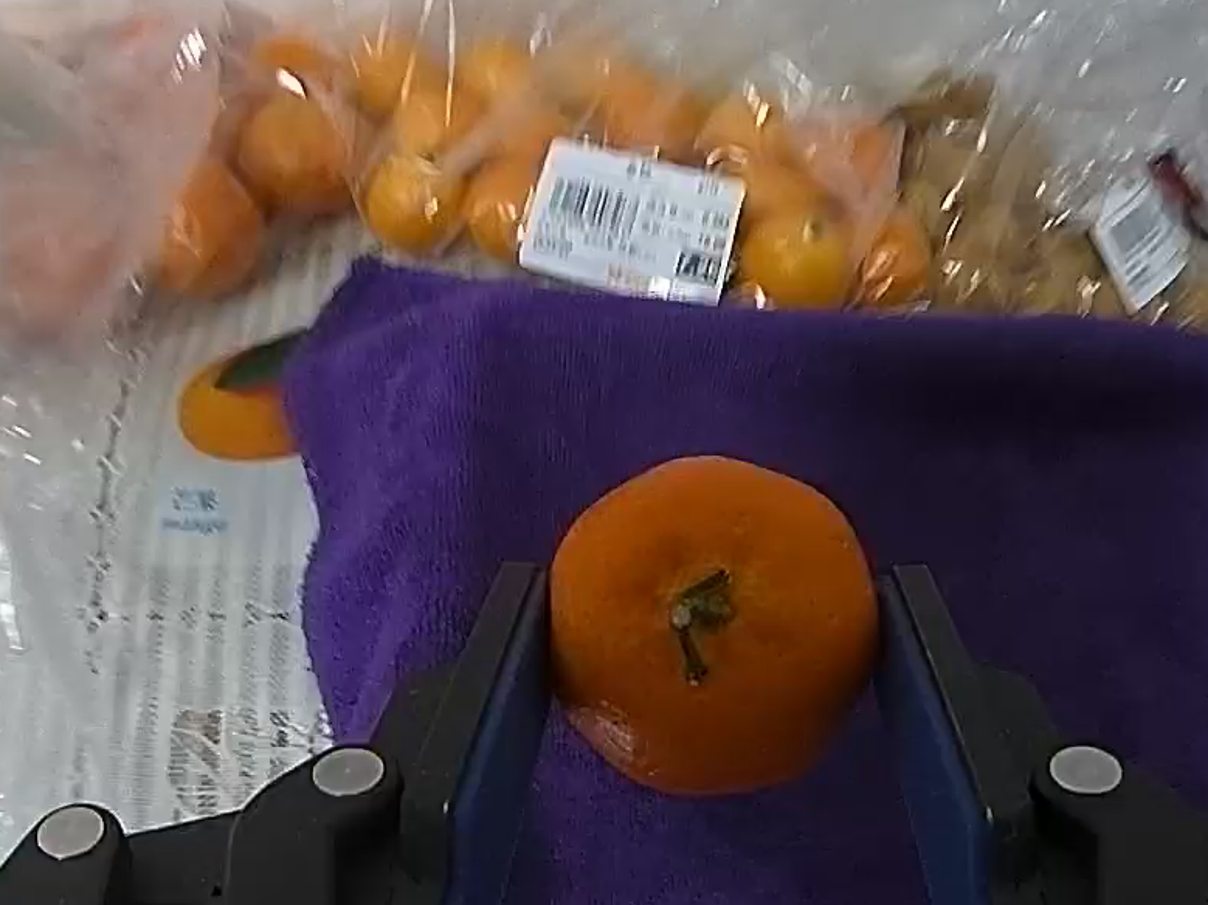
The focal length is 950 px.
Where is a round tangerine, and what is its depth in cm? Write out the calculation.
Position in the image: (714, 636)
Edge pixels: (549, 632), (876, 620)
Size in pixels = √((876 − 549)² + (632 − 620)²) = 327 px
Actual size ≈ 3.8 cm
Distance from the camera = focal length × actual size / size in pixels = 950 × 3.8 / 327 = 11.0 cm
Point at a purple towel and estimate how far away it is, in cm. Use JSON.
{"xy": [1117, 512], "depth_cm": 24.2}
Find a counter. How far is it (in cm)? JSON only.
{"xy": [148, 681], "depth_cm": 17.6}
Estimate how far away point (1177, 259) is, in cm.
28.0
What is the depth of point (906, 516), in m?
0.231
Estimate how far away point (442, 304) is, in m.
0.220
